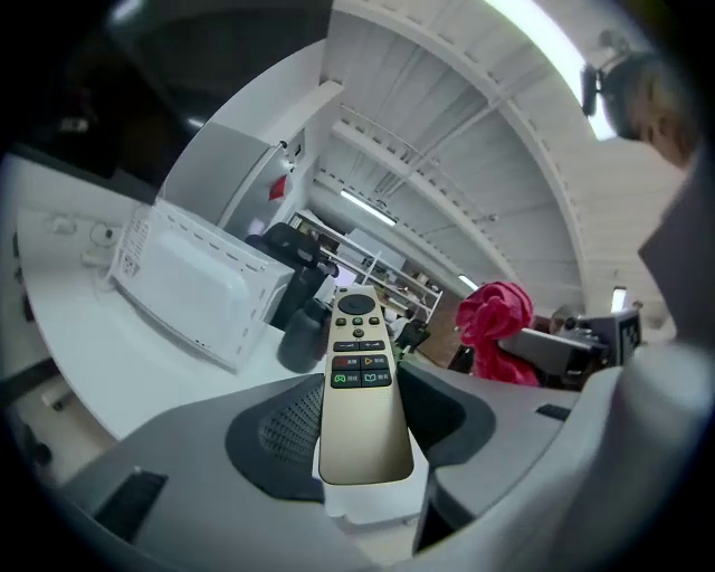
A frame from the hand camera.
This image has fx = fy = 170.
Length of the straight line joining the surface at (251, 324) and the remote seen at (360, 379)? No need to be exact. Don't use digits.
two hundred ninety-nine millimetres
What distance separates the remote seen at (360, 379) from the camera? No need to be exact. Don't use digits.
one hundred one millimetres
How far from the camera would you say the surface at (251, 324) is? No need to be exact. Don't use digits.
three hundred three millimetres
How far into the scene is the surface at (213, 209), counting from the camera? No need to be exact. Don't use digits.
six hundred twenty millimetres
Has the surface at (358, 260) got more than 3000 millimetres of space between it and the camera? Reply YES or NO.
YES
